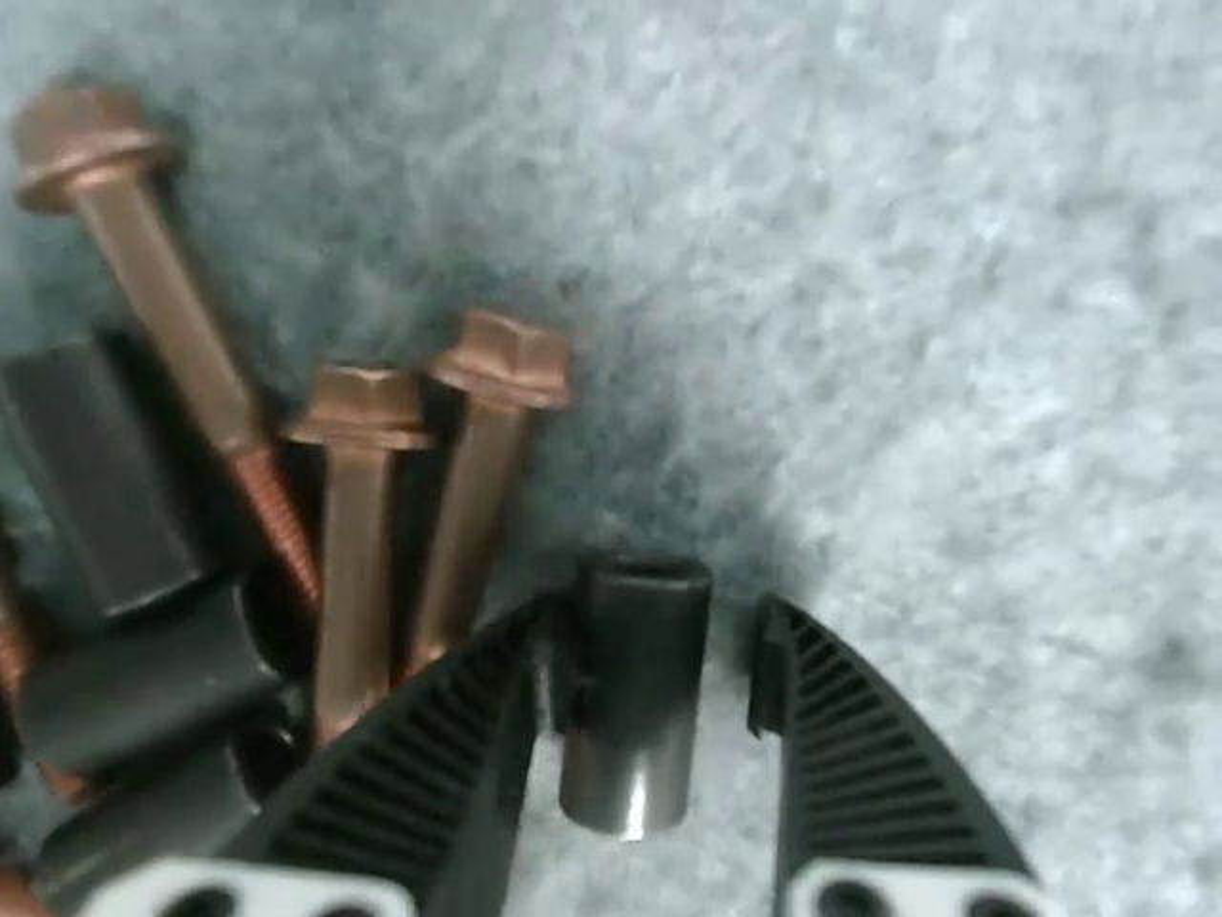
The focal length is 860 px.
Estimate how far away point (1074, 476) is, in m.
0.12
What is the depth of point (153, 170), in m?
0.11
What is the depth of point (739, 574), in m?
0.12
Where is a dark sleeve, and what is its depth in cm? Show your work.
Position in the image: (631, 709)
Opposite edges: (619, 837), (646, 561)
Span in pixels = sqrt((646 - 619)**2 + (837 - 561)**2) = 277 px
Real span ~ 3.5 cm
Depth = focal length * real span / span in pixels = 860 * 3.5 / 277 = 10.9 cm
